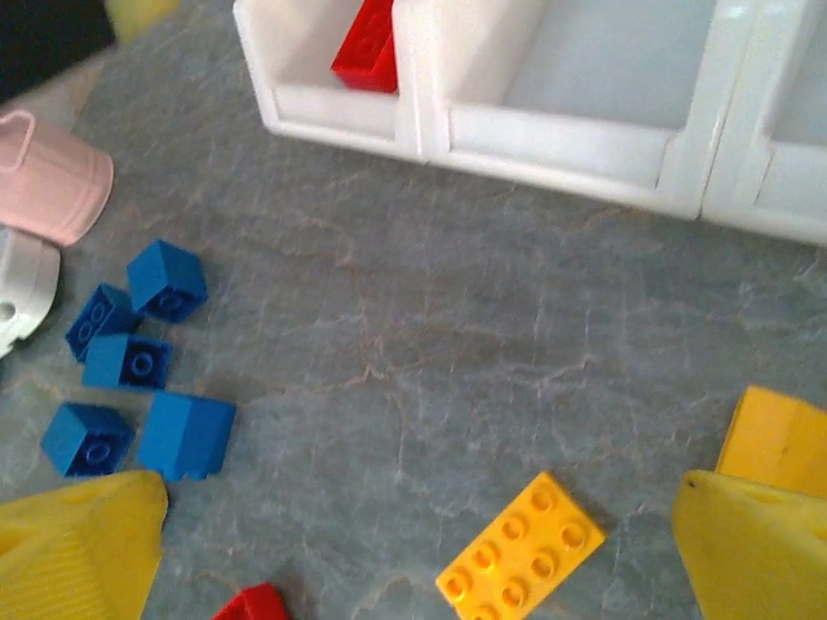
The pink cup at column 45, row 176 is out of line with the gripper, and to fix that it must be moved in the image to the right.
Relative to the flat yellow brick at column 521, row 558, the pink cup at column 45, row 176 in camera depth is farther.
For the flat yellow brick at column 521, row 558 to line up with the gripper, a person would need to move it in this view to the left.
